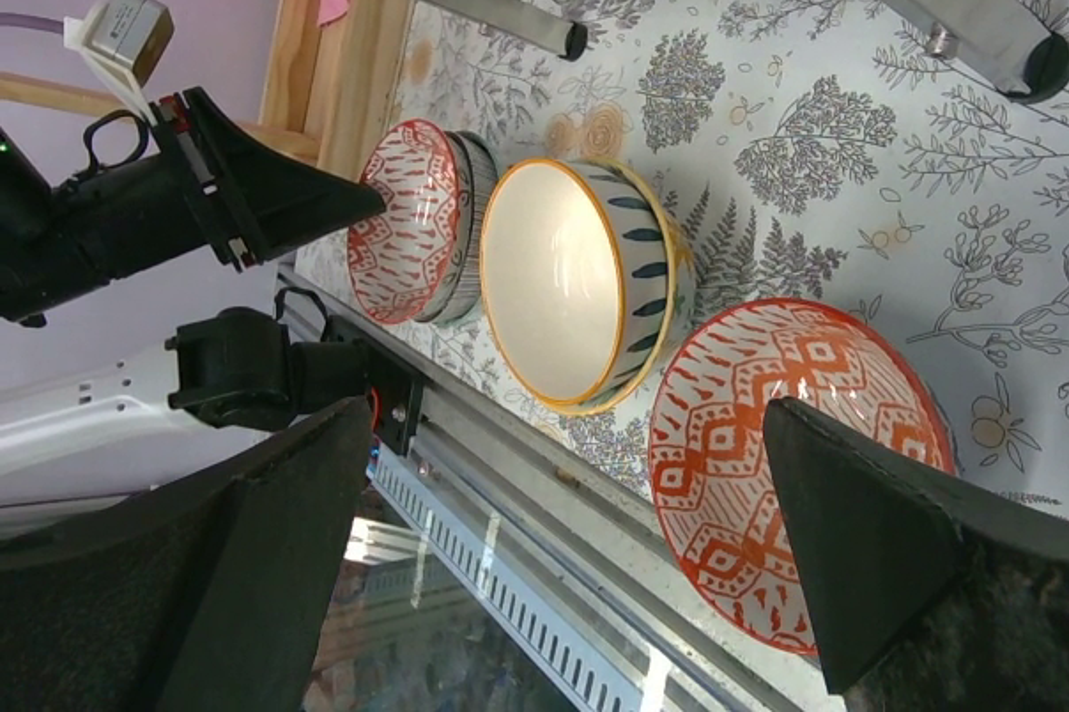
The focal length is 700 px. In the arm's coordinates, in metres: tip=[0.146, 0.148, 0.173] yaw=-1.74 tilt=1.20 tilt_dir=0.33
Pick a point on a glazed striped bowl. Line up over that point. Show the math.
Glazed striped bowl: pixel (572, 241)
Spot straight below the gripper: (926, 368)
Gap right in the image ≈ -0.149 m
Gap up in the image ≈ 0.061 m
Image right, in the arm's axes = (cos(yaw), sin(yaw)) = (cos(-1.74), sin(-1.74)) = (-0.168, -0.986)
Image up, in the arm's axes = (-sin(yaw), cos(yaw)) = (0.986, -0.168)
Move = gap right × image right + gap up × image up = -0.149 × (-0.168, -0.986) + 0.061 × (0.986, -0.168) = (0.085, 0.137) m
Goal = tip + move = (0.146, 0.148) + (0.085, 0.137) = (0.231, 0.285) m
Distance to move = √(0.085² + 0.137²) = 0.161 m
Already lined up (within 0.02 m)? 0.161 ≥ 0.02, so no
